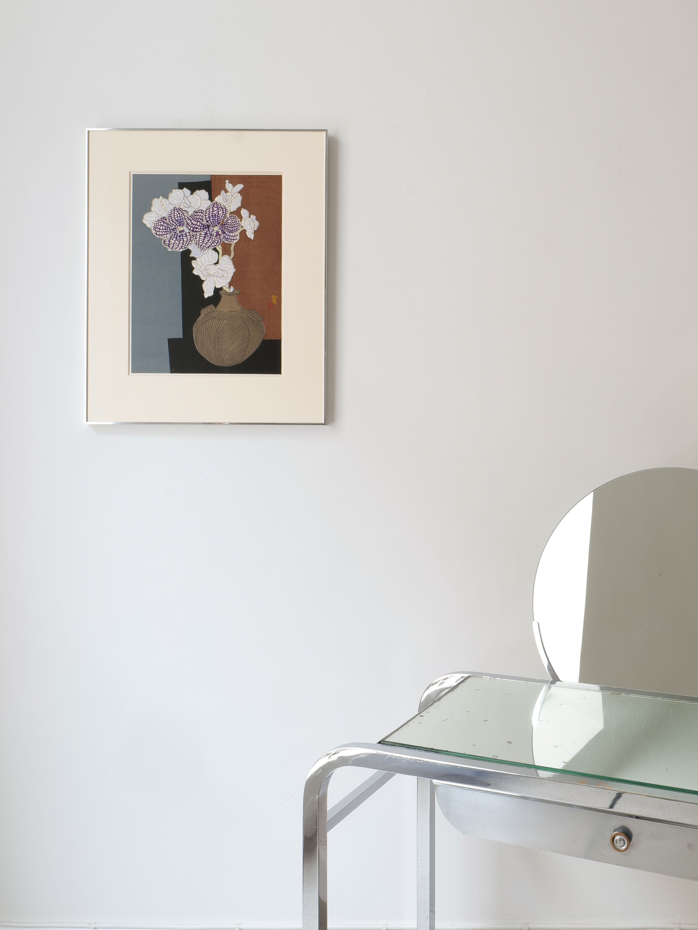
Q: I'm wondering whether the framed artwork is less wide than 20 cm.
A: nope
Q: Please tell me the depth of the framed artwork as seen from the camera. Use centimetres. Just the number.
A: 198
